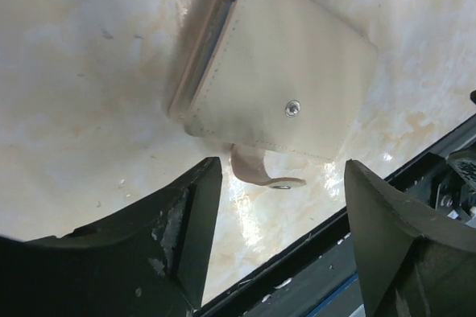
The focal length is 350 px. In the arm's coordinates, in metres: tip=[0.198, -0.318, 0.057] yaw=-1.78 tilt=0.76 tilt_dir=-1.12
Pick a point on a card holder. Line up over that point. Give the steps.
Card holder: pixel (279, 84)
Where the gripper would land: (247, 145)
Gap right in the image ≈ 0.018 m
Gap up in the image ≈ 0.027 m
Image right, in the arm's axes = (cos(yaw), sin(yaw)) = (cos(-1.78), sin(-1.78)) = (-0.208, -0.978)
Image up, in the arm's axes = (-sin(yaw), cos(yaw)) = (0.978, -0.208)
Move = gap right × image right + gap up × image up = 0.018 × (-0.208, -0.978) + 0.027 × (0.978, -0.208) = (0.023, -0.023) m
New position = tip + move = (0.198, -0.318) + (0.023, -0.023) = (0.221, -0.341) m
Distance to move = √(0.023² + (-0.023)²) = 0.033 m
Already lined up (within 0.02 m)? 0.033 ≥ 0.02, so no
